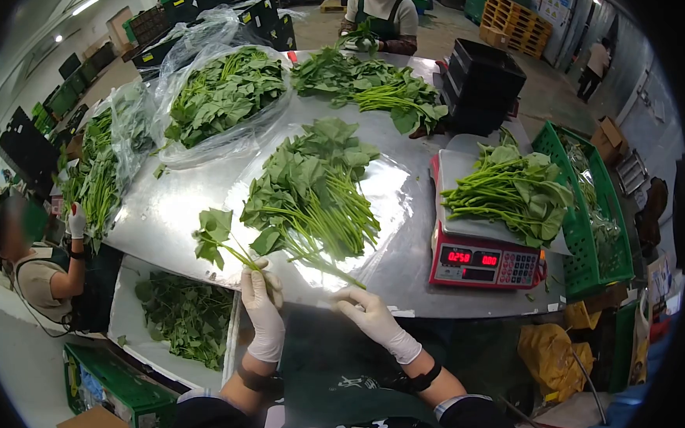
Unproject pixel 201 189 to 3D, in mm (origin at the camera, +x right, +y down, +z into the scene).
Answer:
(-419, -74, 625)

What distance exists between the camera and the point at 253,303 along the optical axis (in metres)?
0.340

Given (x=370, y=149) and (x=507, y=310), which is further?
(x=370, y=149)

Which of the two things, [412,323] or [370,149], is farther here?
[370,149]

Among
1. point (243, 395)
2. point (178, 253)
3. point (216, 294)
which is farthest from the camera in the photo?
point (216, 294)

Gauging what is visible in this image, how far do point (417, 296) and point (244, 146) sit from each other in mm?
640

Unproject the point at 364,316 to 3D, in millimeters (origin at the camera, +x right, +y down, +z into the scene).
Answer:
(38, 170, 371)

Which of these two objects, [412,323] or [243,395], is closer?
[243,395]

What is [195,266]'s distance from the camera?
0.529 meters

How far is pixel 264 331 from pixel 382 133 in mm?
625

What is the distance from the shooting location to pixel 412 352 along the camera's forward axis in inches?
13.67

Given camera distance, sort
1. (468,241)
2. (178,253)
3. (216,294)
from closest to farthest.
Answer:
(468,241), (178,253), (216,294)

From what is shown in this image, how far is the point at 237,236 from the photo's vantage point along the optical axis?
555mm

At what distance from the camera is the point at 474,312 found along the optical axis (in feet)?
1.518

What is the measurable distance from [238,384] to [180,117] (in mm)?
781

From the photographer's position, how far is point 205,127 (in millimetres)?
651

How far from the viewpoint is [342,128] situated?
61.6 cm

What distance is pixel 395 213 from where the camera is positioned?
569mm

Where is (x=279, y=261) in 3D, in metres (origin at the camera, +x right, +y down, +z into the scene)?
(-0.148, 0.113, 0.547)

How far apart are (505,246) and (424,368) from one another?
1.034ft

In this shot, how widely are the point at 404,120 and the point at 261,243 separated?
22.41 inches

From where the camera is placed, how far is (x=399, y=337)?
1.172 feet

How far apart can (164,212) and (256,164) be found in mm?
337
